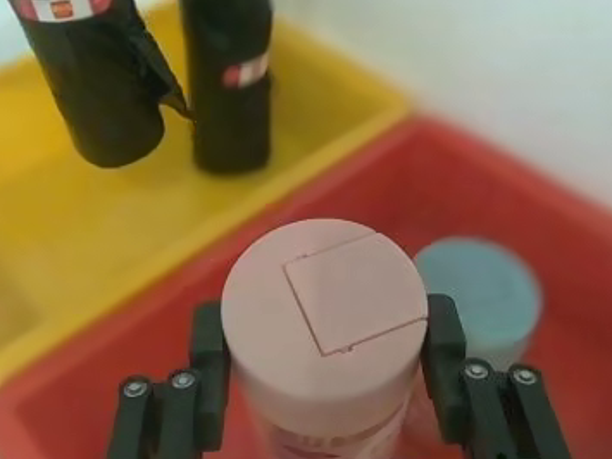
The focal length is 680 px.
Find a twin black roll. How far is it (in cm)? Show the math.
Location: (223, 19)
Opposite edges: (183, 32), (271, 22)
Size in pixels = √((271 − 183)² + (32 − 22)²) = 89 px
True size ≈ 4.4 cm
Distance = focal length × true size / size in pixels = 680 × 4.4 / 89 = 33.6 cm
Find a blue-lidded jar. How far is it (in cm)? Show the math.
Location: (480, 297)
Opposite edges: (452, 239), (525, 348)
Size in pixels = √((525 − 452)² + (348 − 239)²) = 131 px
True size ≈ 4.9 cm
Distance = focal length × true size / size in pixels = 680 × 4.9 / 131 = 25.4 cm
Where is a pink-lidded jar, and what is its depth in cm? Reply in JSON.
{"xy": [318, 314], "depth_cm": 15.2}
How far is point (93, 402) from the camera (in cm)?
25.5
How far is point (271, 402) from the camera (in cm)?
14.8
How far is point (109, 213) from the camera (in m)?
0.376
